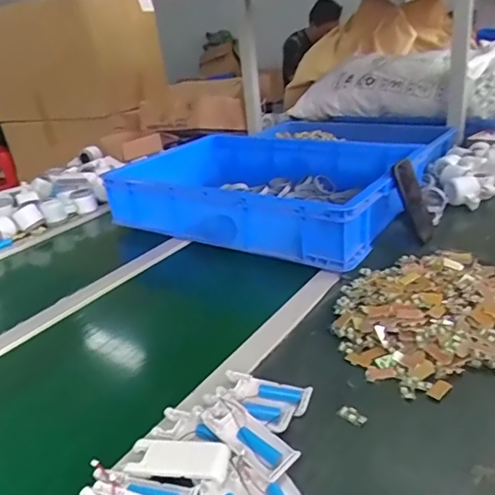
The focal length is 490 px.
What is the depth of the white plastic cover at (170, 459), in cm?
48.3
